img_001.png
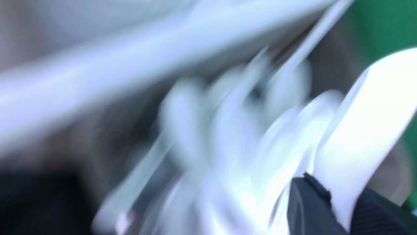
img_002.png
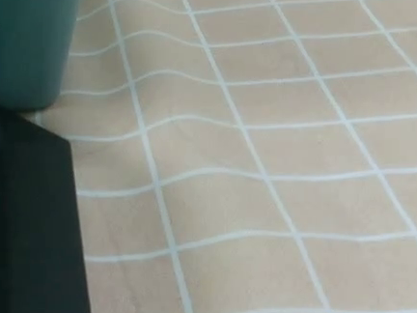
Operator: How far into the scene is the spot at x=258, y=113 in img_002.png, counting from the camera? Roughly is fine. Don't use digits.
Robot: forty-two centimetres
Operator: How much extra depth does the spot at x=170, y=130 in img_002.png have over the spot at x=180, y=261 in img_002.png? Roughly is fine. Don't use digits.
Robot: seven centimetres
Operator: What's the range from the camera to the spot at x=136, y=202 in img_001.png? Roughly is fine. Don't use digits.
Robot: twenty-one centimetres
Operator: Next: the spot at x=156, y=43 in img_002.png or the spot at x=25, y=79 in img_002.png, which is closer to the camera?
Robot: the spot at x=25, y=79 in img_002.png
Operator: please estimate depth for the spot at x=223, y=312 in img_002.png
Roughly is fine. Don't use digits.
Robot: thirty-two centimetres
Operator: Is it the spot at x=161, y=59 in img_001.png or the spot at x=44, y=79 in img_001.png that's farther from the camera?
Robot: the spot at x=161, y=59 in img_001.png
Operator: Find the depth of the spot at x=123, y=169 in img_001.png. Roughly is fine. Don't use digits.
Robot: twenty-four centimetres
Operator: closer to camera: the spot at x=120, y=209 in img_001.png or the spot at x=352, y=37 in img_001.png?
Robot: the spot at x=120, y=209 in img_001.png
